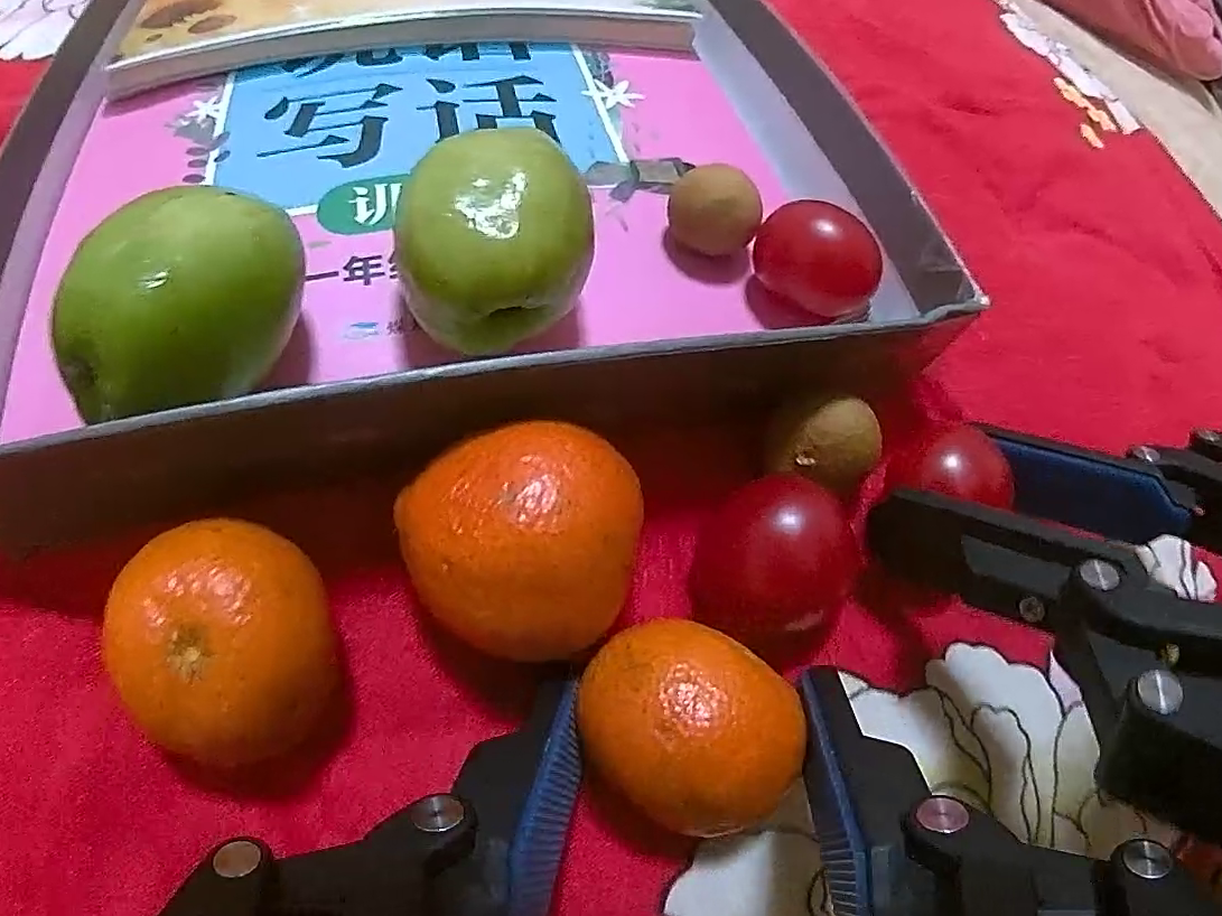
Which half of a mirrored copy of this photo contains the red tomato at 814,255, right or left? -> left
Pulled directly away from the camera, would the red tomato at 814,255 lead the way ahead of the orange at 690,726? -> yes
